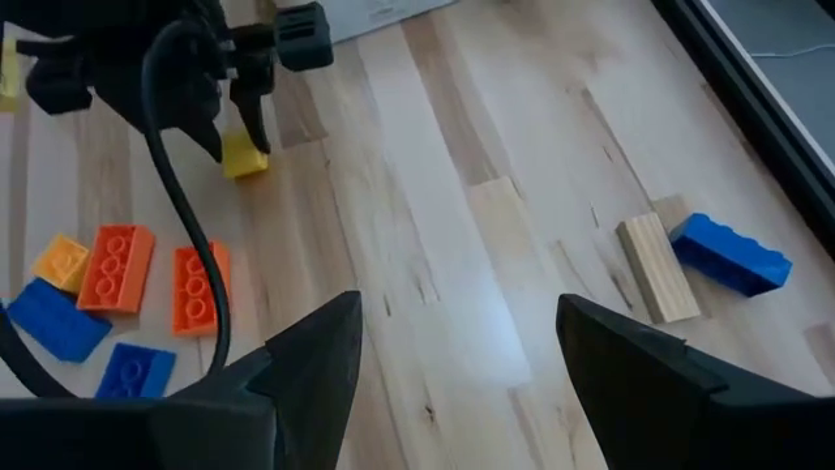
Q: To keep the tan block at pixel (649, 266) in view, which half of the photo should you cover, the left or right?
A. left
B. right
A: A
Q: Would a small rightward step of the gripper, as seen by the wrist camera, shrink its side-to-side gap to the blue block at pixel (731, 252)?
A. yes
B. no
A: A
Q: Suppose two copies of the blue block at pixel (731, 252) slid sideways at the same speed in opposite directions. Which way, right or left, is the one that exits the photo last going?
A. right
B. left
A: B
